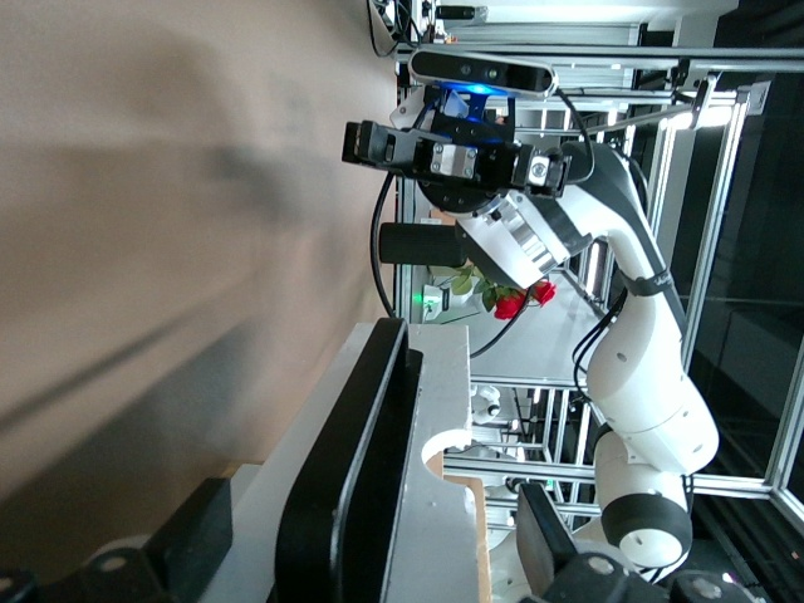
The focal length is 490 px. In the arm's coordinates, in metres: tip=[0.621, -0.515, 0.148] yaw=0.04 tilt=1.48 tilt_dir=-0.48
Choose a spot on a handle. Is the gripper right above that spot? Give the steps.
Handle: pixel (358, 465)
Spot straight below the gripper: (375, 491)
Error right in the picture ≈ -0.005 m
Error up in the picture ≈ 0.020 m
Picture right, in the arm's axes = (cos(yaw), sin(yaw)) = (cos(0.04), sin(0.04)) = (0.999, 0.040)
Picture up, in the arm's axes = (-sin(yaw), cos(yaw)) = (-0.040, 0.999)
Move = error right · picture right + error up · picture up = -0.005 · (0.999, 0.040) + 0.020 · (-0.040, 0.999) = (-0.006, 0.020) m
Goal = tip + move = (0.621, -0.515) + (-0.006, 0.020) = (0.615, -0.495) m
Length of the move = √((-0.006)² + 0.020²) = 0.021 m
Lined up (within 0.02 m)? 0.021 ≥ 0.02, so no
